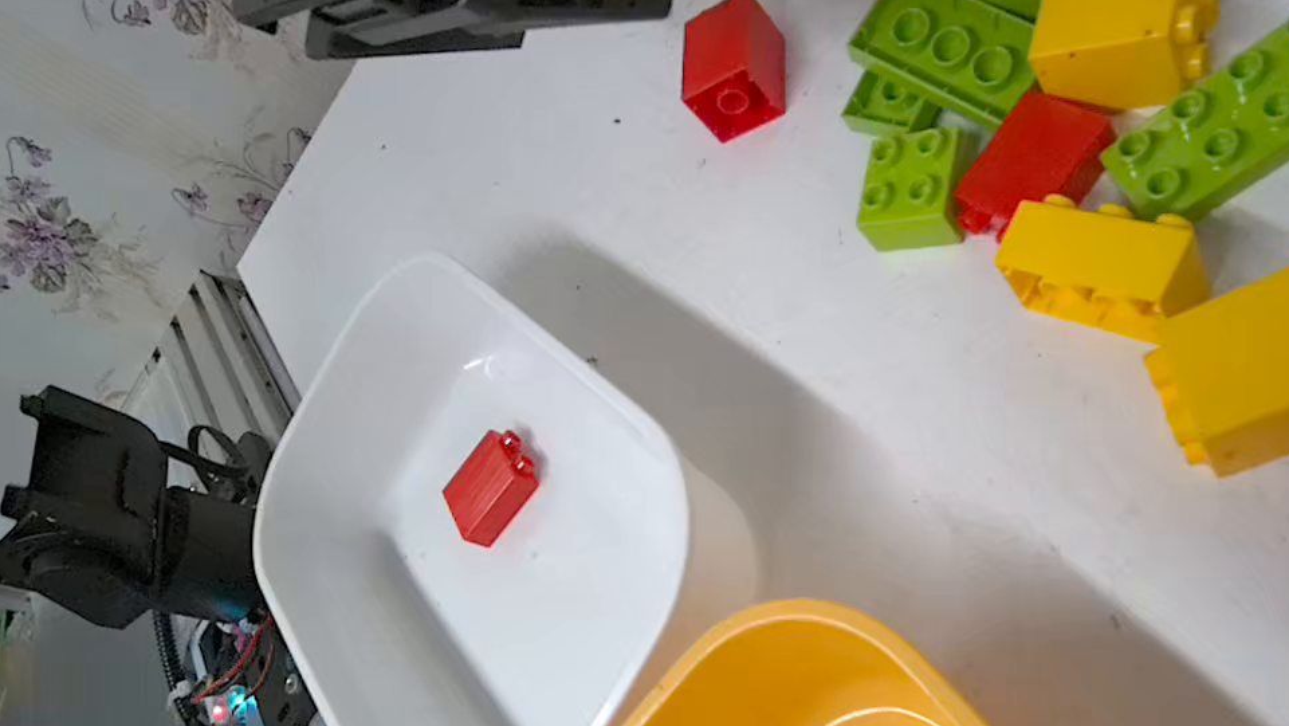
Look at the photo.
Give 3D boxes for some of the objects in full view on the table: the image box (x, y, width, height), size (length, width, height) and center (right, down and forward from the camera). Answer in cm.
green toy brick: [857, 127, 115, 124]; [3.3, 3.1, 2.3]; [9.5, -5.1, 32.0] cm

